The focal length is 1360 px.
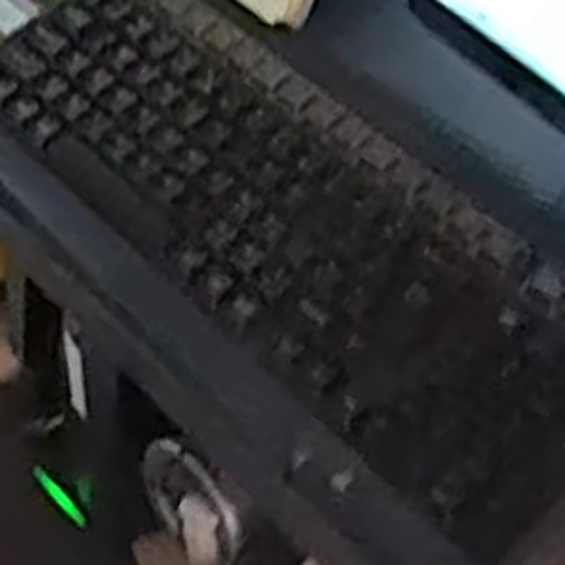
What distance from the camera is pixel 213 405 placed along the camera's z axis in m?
0.596

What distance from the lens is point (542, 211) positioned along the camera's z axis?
610 mm

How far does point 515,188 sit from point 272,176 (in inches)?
4.39

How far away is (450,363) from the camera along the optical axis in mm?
570

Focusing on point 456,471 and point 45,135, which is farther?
point 45,135

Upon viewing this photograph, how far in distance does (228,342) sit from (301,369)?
0.038 metres

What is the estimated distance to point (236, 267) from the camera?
1.989 feet

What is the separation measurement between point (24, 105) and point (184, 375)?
0.174 meters

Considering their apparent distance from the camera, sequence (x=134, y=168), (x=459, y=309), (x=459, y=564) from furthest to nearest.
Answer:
(x=134, y=168), (x=459, y=309), (x=459, y=564)

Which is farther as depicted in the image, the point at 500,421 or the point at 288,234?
the point at 288,234

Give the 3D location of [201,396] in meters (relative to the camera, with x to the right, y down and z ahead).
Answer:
(-0.036, 0.050, 0.600)

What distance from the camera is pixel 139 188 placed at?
2.101ft

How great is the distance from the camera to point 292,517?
56.9 centimetres

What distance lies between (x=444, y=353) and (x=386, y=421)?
0.130 ft

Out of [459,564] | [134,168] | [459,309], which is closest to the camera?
[459,564]

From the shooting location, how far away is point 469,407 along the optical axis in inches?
21.94

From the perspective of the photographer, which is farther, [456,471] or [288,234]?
[288,234]

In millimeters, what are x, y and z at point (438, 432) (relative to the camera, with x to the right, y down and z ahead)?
(63, 61, 553)

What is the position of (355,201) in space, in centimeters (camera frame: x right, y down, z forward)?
(3.3, -3.7, 61.5)

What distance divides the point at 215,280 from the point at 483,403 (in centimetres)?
13.1

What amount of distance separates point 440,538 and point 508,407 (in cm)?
6.1

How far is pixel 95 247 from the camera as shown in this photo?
63.1 centimetres

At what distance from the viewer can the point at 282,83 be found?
2.181ft
